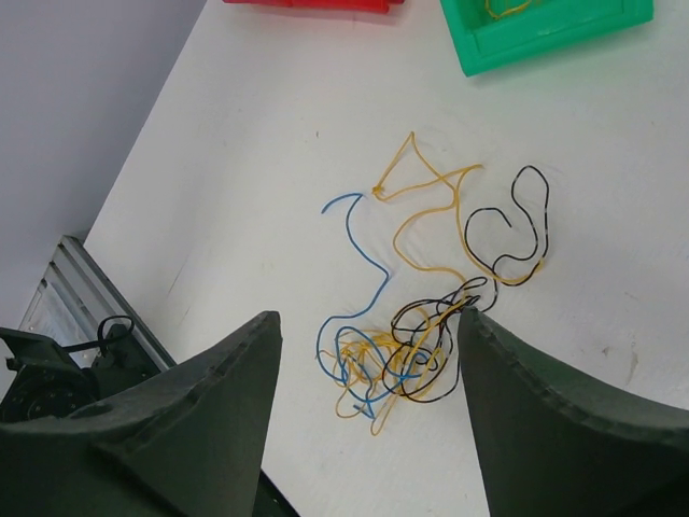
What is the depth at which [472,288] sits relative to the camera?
32.4cm

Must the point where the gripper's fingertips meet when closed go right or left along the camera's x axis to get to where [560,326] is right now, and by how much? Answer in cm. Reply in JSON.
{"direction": "right", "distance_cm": 12.9}

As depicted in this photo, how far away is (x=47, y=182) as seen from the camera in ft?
2.095

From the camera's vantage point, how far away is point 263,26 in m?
0.528

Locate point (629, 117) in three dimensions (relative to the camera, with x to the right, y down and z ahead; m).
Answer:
(0.185, -0.091, 0.289)

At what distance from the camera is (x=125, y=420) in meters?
0.067

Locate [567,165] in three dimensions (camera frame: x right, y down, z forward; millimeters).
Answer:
(151, -63, 305)

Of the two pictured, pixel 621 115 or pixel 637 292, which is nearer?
pixel 637 292

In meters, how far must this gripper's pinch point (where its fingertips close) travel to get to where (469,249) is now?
0.201

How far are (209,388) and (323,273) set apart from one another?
317mm

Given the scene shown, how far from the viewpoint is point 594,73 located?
12.10 inches

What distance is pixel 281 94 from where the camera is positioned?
0.484 meters

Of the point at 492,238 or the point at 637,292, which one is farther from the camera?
the point at 492,238

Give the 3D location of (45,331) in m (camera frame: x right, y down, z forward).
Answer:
(-0.407, 0.100, 0.657)

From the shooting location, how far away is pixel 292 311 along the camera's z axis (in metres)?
0.414

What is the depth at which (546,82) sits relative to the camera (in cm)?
32.6

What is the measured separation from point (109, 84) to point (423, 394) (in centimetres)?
57.4

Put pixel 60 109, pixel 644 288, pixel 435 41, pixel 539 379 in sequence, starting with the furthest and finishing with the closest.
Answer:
pixel 60 109 → pixel 435 41 → pixel 644 288 → pixel 539 379

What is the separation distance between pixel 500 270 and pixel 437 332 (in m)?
0.062

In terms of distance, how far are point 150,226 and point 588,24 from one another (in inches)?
19.32

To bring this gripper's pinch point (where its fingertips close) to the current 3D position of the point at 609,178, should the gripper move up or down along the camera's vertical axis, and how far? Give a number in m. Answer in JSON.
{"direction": "up", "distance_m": 0.071}

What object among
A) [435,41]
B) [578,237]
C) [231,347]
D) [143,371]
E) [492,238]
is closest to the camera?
[231,347]

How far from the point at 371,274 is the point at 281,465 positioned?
6.93 inches

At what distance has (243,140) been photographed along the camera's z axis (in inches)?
19.77

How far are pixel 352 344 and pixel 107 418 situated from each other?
1.007ft

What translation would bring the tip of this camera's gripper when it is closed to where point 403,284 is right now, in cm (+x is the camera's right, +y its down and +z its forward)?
(3.7, 0.1, 20.7)
